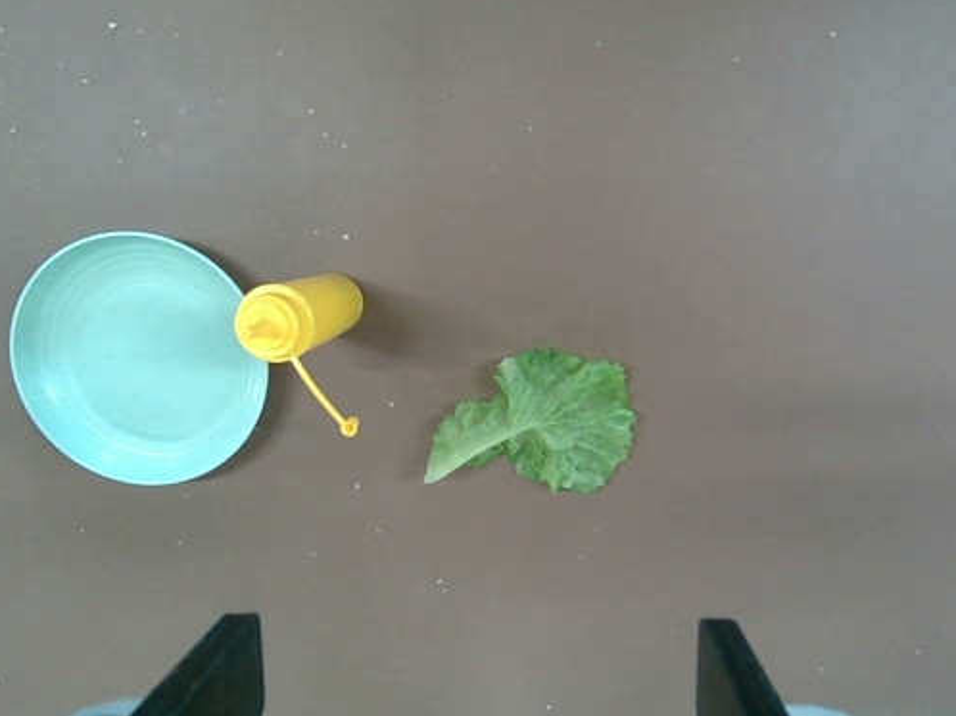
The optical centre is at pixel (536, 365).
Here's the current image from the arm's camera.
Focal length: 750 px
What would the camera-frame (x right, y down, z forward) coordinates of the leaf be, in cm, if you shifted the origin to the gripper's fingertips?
[3.1, -1.8, 41.9]
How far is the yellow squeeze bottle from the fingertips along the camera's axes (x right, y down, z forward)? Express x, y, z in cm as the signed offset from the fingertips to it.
[-13.6, -8.7, 27.1]
